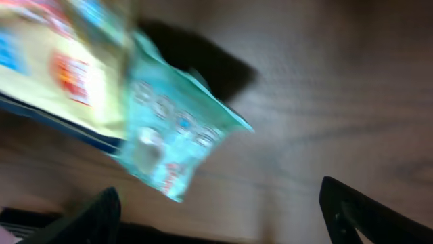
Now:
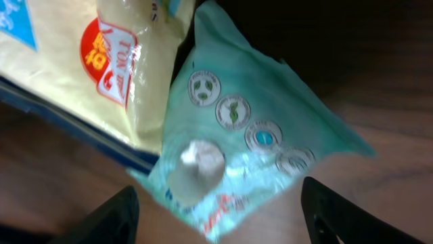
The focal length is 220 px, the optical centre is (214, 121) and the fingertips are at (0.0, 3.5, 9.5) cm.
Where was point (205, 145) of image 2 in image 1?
[150, 130]
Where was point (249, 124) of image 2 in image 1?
[174, 114]
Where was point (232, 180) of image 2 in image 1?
[171, 153]
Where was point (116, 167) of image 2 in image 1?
[98, 152]
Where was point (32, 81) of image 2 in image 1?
[24, 95]
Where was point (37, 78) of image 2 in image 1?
[27, 93]
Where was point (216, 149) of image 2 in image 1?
[157, 133]
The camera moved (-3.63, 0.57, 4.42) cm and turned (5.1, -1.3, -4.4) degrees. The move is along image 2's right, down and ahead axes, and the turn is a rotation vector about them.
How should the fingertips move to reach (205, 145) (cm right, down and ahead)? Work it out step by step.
Match in image 1: (150, 130)
Lens distortion: small
Corrected for the turn = (150, 130) rotated by (-5.1, 1.3, 4.4) degrees = (154, 145)
Disparity in x = 154 - 205 = -51 px
Pixels from centre = 154 - 214 = -60 px
Depth = (focal length * move right - pixels from centre * move ahead) / disparity = (220 * (-3.63) - (-60) * 4.42) / (-51) = (-798.6 - (-265.2)) / (-51) = -533.4 / (-51) = 10.5 cm
Right of the camera = (x - centre x) * depth / focal length = (205 - 214) * 10.5 / 220 = -0.4 cm
Down from the camera = (y - centre y) * depth / focal length = (145 - 121) * 10.5 / 220 = 1.1 cm
Offset = (right, down, depth) - fingertips = (-0.4, 1.1, 10.5) - (0.0, 3.5, 9.5) = (-0.4, -2.4, 1.0) cm
Between the fingers? no
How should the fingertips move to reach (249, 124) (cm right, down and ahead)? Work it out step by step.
Match in image 1: (174, 114)
Lens distortion: small
Corrected for the turn = (174, 114) rotated by (-5.1, 1.3, 4.4) degrees = (179, 131)
Disparity in x = 179 - 249 = -70 px
Pixels from centre = 179 - 214 = -35 px
Depth = (focal length * move right - pixels from centre * move ahead) / disparity = (220 * (-3.63) - (-35) * 4.42) / (-70) = (-798.6 - (-154.7)) / (-70) = -643.9 / (-70) = 9.2 cm
Right of the camera = (x - centre x) * depth / focal length = (249 - 214) * 9.2 / 220 = 1.5 cm
Down from the camera = (y - centre y) * depth / focal length = (124 - 121) * 9.2 / 220 = 0.1 cm
Offset = (right, down, depth) - fingertips = (1.5, 0.1, 9.2) - (0.0, 3.5, 9.5) = (1.5, -3.4, -0.3) cm
Between the fingers? no
